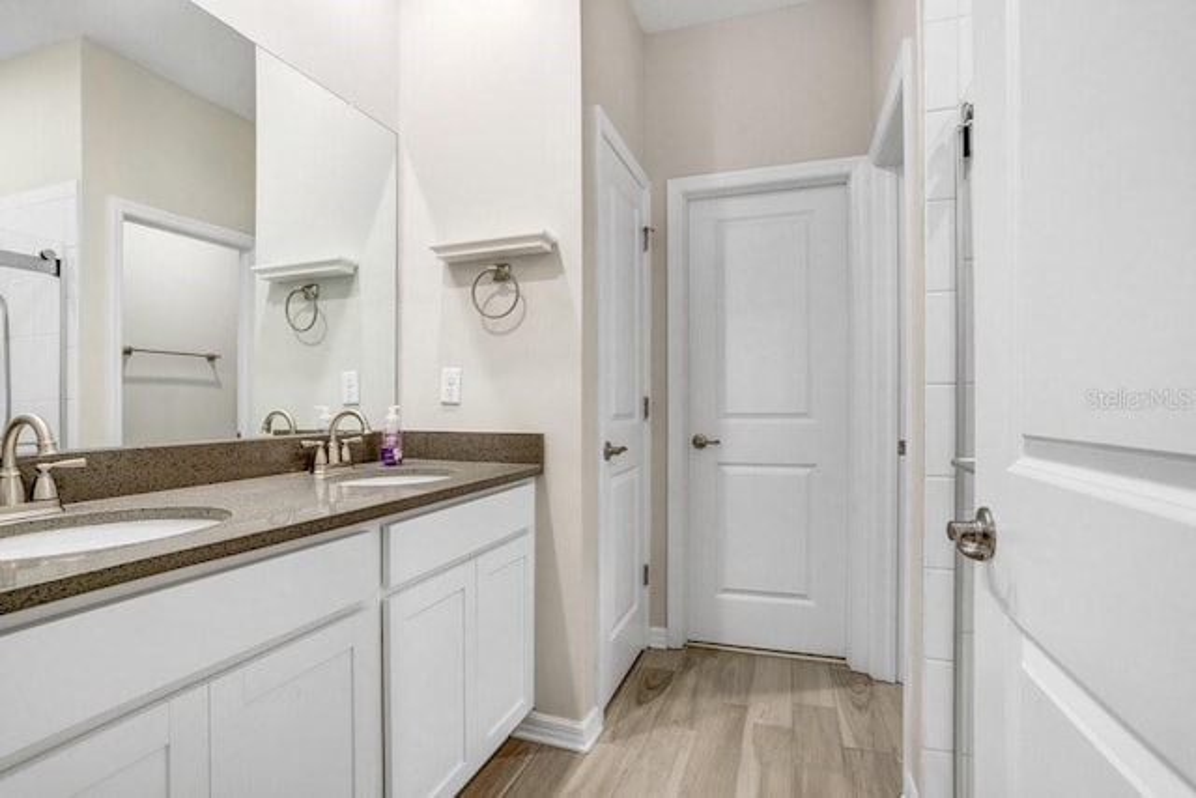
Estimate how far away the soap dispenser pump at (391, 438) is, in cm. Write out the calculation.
Endpoints: (391, 405), (391, 466)
Actual span ≈ 19.9 cm
Span in pixels = 466 - 405 = 61 px
Focal length ≈ 580 px
Depth = focal length · actual span / span in pixels = 580 · 19.9 / 61 = 189.2 cm
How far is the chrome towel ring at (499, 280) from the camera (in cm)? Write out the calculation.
Endpoints: (495, 263), (495, 321)
Actual span ≈ 19.0 cm
Span in pixels = 321 - 263 = 58 px
Depth = focal length · actual span / span in pixels = 580 · 19.0 / 58 = 190.0 cm
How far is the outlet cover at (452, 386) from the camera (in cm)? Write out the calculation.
Endpoints: (451, 366), (450, 405)
Actual span ≈ 13.3 cm
Span in pixels = √((451 - 450)² + (405 - 366)²) = 39 px
Depth = focal length · actual span / span in pixels = 580 · 13.3 / 39 = 197.8 cm
